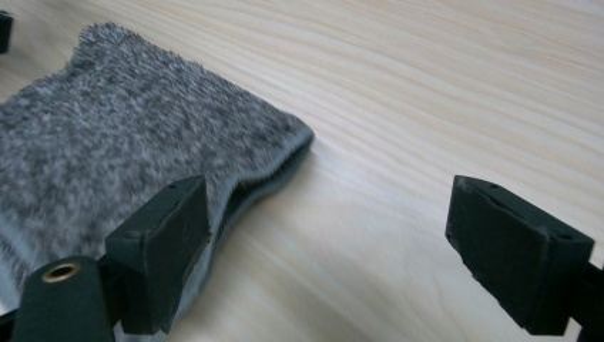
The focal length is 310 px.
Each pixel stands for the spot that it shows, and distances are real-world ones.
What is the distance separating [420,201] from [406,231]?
0.02 metres

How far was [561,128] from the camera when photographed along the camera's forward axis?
0.17 meters

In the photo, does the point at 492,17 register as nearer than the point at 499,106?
No

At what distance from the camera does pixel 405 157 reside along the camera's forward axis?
0.535 ft

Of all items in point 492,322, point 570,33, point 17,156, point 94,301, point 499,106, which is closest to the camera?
point 94,301

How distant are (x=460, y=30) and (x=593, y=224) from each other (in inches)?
5.56

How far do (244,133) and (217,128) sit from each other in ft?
0.05

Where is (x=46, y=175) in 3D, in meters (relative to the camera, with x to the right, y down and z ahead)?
(-0.118, 0.002, 0.143)

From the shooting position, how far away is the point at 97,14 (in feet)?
0.78

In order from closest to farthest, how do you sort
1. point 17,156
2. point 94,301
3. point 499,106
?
1. point 94,301
2. point 17,156
3. point 499,106

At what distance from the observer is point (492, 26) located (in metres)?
0.21

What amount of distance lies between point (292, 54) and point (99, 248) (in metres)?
0.16

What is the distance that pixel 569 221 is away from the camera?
0.467 feet

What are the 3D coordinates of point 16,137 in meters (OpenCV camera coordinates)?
(-0.143, -0.017, 0.155)

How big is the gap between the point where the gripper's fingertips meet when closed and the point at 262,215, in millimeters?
48

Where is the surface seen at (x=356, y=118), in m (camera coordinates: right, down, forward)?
(0.032, -0.030, 0.177)

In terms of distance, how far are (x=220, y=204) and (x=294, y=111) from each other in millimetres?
80

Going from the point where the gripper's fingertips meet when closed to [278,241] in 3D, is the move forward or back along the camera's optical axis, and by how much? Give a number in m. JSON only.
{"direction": "forward", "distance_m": 0.031}

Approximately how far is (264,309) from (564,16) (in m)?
0.27

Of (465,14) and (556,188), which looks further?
(465,14)

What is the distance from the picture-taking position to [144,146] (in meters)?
0.14

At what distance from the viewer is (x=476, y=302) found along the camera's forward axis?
127 millimetres

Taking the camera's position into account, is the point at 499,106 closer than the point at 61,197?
No

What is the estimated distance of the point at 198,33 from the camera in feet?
0.72

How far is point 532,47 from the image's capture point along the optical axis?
199 millimetres

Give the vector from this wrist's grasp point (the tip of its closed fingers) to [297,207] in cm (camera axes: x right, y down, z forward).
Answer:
(-1.1, 0.9, 3.9)

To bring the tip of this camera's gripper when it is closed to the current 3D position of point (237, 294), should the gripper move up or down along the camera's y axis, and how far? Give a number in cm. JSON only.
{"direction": "down", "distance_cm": 4.5}
